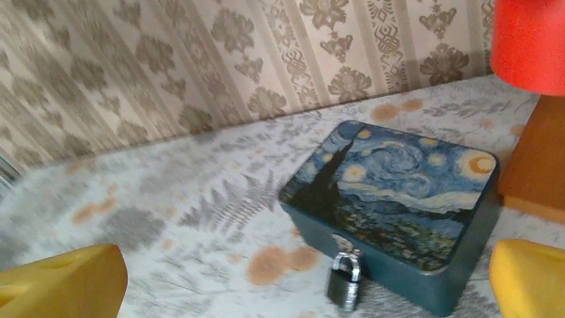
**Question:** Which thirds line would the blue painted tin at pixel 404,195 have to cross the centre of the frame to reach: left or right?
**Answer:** left

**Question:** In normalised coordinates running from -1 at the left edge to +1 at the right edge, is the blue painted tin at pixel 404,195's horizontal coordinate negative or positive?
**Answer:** positive

